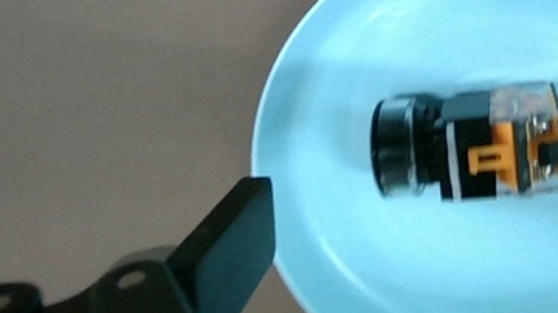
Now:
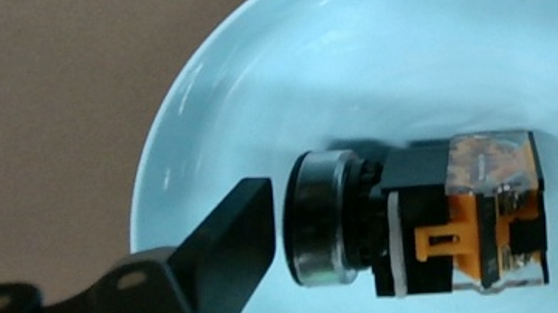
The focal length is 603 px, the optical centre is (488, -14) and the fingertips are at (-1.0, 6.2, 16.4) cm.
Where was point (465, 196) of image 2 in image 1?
[504, 124]
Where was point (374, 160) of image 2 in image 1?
[433, 105]
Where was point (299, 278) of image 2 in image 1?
[384, 191]
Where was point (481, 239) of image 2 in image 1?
[516, 156]
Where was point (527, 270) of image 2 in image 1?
[552, 180]
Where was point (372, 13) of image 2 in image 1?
out of view
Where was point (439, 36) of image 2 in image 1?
[478, 9]
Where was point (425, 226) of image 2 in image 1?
[475, 147]
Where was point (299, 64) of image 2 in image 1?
[371, 35]
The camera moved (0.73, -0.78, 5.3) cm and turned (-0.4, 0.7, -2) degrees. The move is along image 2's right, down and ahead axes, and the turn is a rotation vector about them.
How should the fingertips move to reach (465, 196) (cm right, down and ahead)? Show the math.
In image 1: (504, 124)
Lens distortion: small
Corrected for the turn = (504, 124) rotated by (0.4, -0.7, 2) degrees = (492, 120)
Parallax in y = 120 − 196 = -76 px
Pixels from centre = 120 − (-14) = 134 px
Depth = (focal length × move down − pixels from centre × move ahead) ÷ parallax = (603 × (-0.78) − 134 × 5.3) ÷ (-76) = (-470.34 − 710.2) ÷ (-76) = -1180.54 ÷ (-76) = 15.5 cm
Right of the camera = (x − centre x) × depth ÷ focal length = (465 − 488) × 15.5 ÷ 603 = -0.6 cm
Down from the camera = (y − centre y) × depth ÷ focal length = (196 − (-14)) × 15.5 ÷ 603 = 5.4 cm
Offset = (right, down, depth) − fingertips = (-0.6, 5.4, 15.5) − (-1.0, 6.2, 16.4) = (0.4, -0.8, -0.9) cm
Would closing now pinch that exact spot? yes
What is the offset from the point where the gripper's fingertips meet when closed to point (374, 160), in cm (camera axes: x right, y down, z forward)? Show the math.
In image 1: (433, 105)
Lens distortion: small
Corrected for the turn = (433, 105) rotated by (0.4, -0.7, 2) degrees = (422, 99)
Parallax in y = 99 − 160 = -61 px
Pixels from centre = 99 − (-14) = 113 px
Depth = (focal length × move down − pixels from centre × move ahead) ÷ parallax = (603 × (-0.78) − 113 × 5.3) ÷ (-61) = (-470.34 − 598.9) ÷ (-61) = -1069.24 ÷ (-61) = 17.5 cm
Right of the camera = (x − centre x) × depth ÷ focal length = (374 − 488) × 17.5 ÷ 603 = -3.3 cm
Down from the camera = (y − centre y) × depth ÷ focal length = (160 − (-14)) × 17.5 ÷ 603 = 5.0 cm
Offset = (right, down, depth) − fingertips = (-3.3, 5.0, 17.5) − (-1.0, 6.2, 16.4) = (-2.3, -1.2, 1.1) cm
Would closing now pinch that exact spot? maybe
